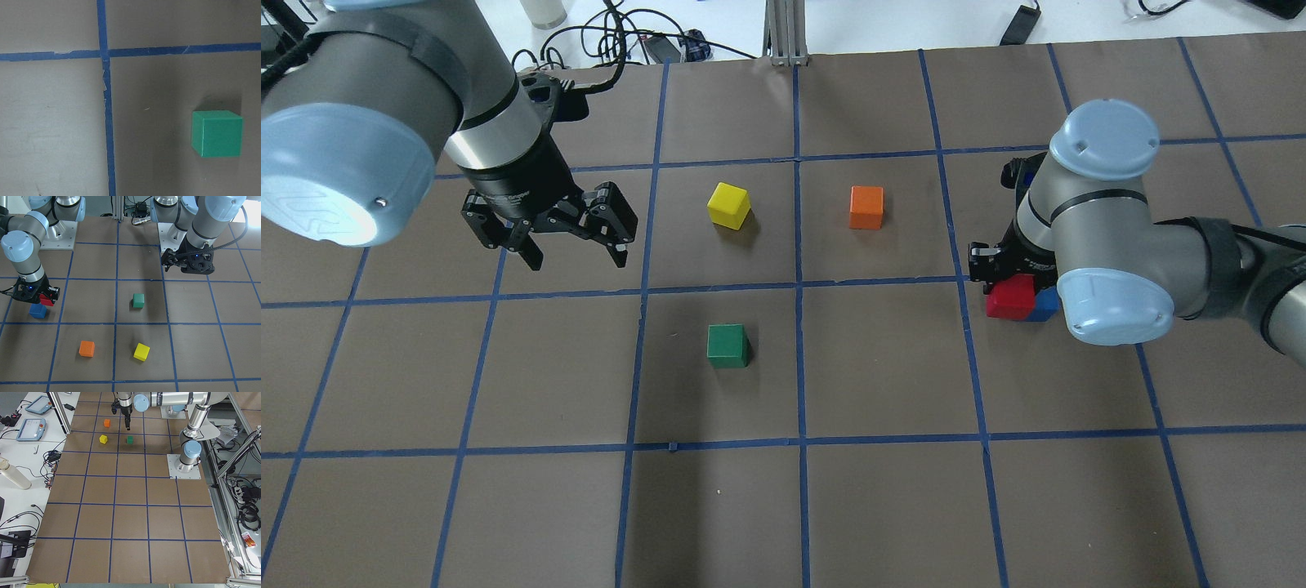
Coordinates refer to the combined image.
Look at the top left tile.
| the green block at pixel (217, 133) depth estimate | 37.1 cm |
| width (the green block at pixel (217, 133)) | 6.3 cm |
